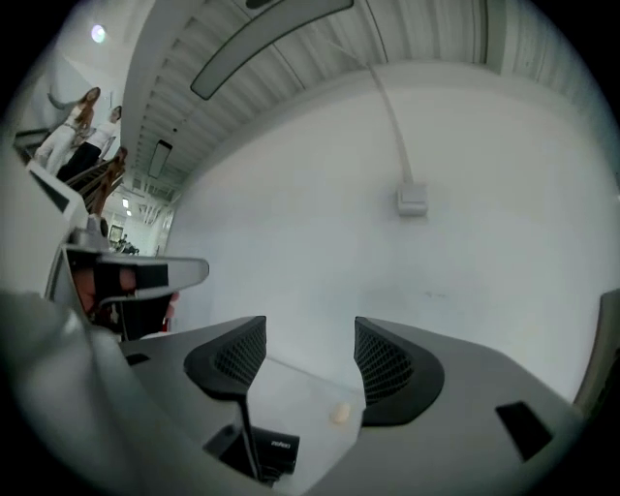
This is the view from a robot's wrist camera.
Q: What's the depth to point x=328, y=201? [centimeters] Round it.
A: 52 cm
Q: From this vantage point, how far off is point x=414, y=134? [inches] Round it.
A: 16 in
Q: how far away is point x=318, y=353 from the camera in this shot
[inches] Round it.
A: 16 in
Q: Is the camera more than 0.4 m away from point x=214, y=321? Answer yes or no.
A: Yes
